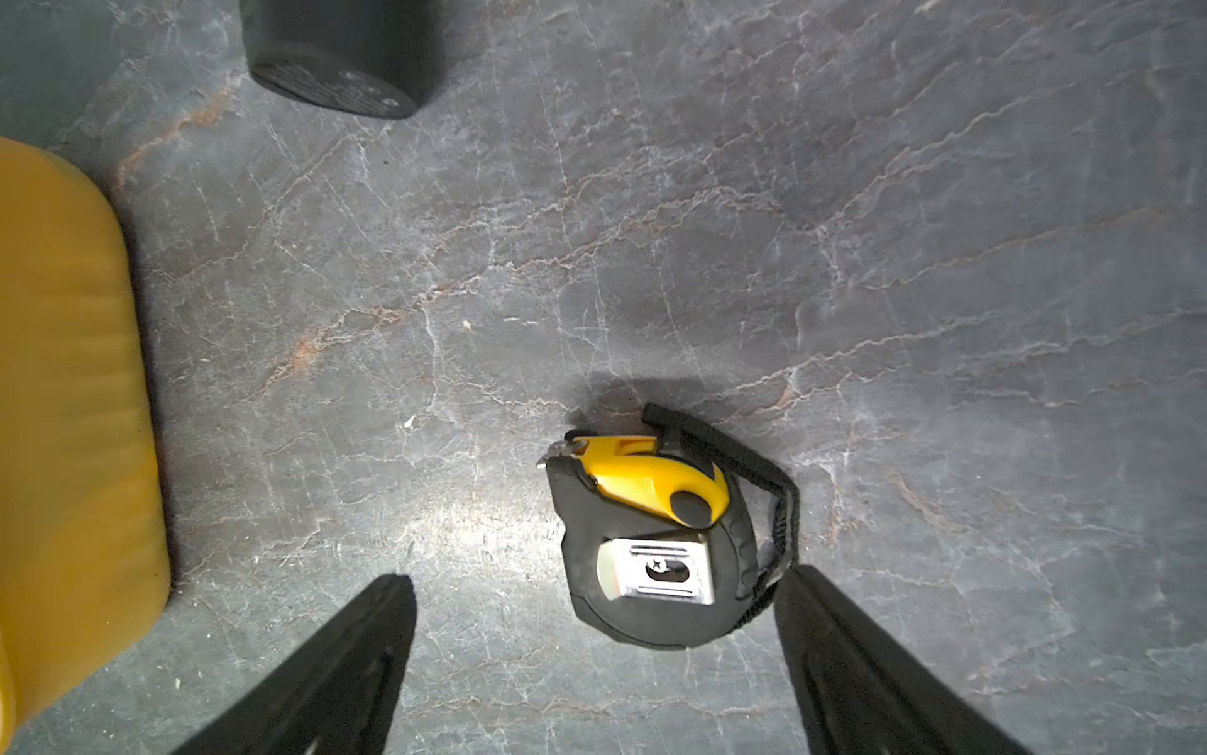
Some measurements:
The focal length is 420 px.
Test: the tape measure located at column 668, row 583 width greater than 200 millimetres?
no
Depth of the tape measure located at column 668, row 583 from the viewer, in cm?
12.9 centimetres
